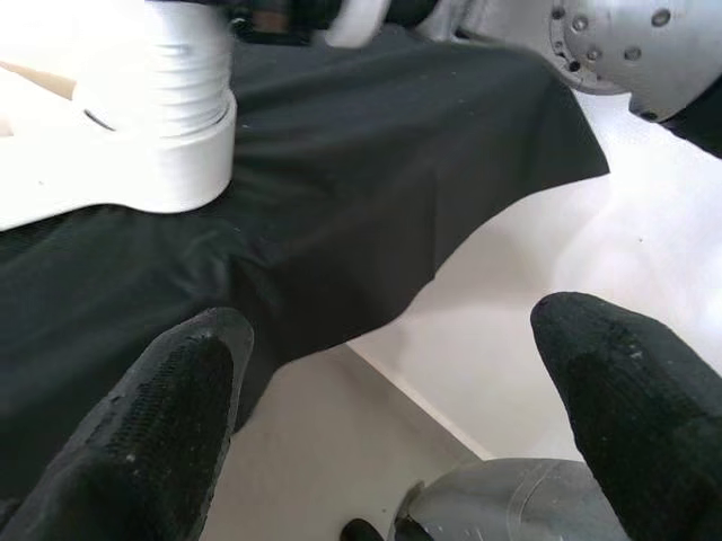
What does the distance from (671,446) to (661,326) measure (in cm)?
2.3

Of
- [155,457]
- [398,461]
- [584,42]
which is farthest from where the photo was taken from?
[398,461]

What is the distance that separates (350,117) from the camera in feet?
0.879

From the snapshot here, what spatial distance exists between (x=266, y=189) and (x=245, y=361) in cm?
14.5

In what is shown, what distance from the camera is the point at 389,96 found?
287 millimetres

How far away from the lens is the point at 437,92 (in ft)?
0.988

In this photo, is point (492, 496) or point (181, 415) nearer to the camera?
point (181, 415)

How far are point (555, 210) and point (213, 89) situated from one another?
1.395 feet

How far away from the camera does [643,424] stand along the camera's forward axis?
65 mm

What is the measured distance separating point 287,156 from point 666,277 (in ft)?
1.364

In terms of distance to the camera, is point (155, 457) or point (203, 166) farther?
point (203, 166)

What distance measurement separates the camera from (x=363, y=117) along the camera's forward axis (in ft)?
0.889

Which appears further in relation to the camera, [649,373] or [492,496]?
[492,496]

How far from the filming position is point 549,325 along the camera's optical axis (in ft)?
0.307

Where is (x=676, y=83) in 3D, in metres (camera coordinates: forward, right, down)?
(0.159, 0.108, -0.064)

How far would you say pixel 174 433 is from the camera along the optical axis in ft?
0.220

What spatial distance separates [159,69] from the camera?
16.1 centimetres

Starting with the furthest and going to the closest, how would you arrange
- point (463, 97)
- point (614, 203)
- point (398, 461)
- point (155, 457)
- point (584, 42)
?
point (398, 461) → point (614, 203) → point (463, 97) → point (584, 42) → point (155, 457)

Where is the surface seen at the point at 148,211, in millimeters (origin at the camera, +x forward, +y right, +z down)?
(210, -100, -27)

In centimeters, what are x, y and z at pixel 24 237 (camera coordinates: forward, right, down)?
(17.9, -13.4, -1.2)

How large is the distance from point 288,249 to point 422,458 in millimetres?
773

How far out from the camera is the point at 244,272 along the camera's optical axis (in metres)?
0.203
